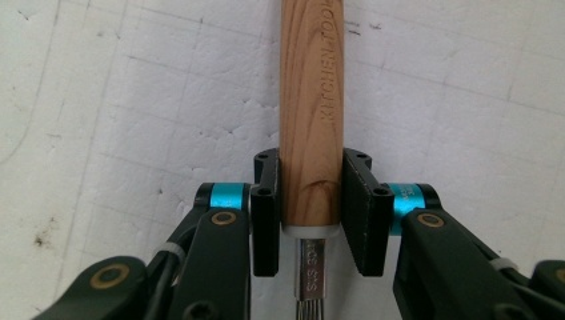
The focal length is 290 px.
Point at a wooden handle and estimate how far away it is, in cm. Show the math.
Pixel: (312, 112)
Edges: (280, 113), (343, 113)
Apparent size = 343 - 280 = 63 px
Actual size: about 1.8 cm
Depth = focal length * actual size / apparent size = 290 * 1.8 / 63 = 8.3 cm
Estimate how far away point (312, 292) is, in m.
0.084
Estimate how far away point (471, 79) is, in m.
0.107
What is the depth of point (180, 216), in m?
0.112
